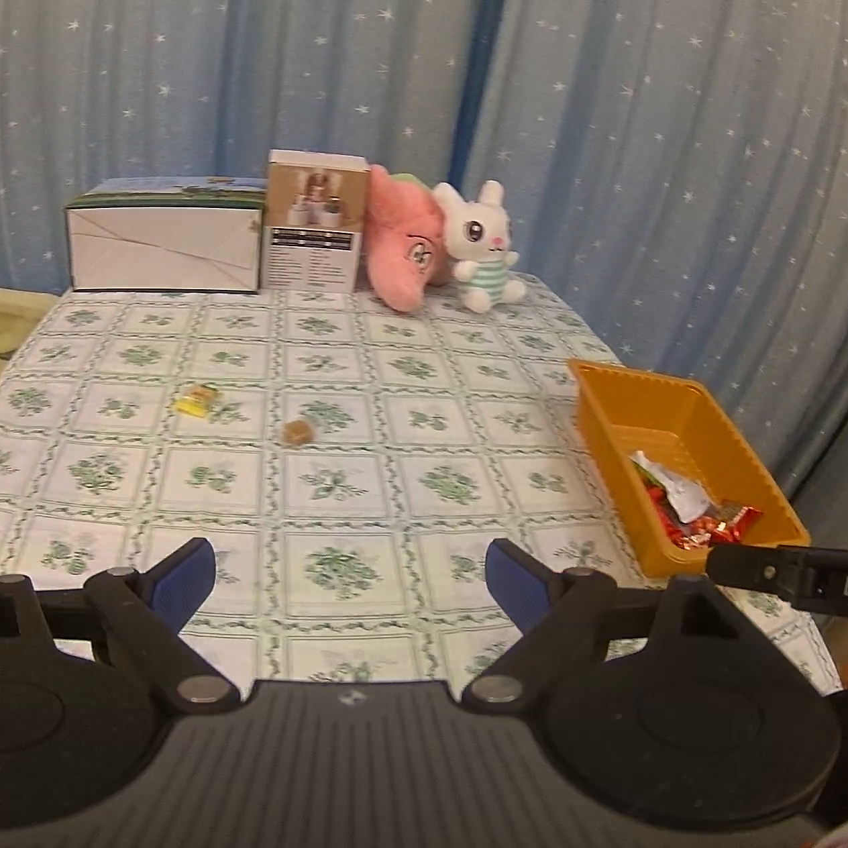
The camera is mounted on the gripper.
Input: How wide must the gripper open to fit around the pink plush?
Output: 11.6 centimeters
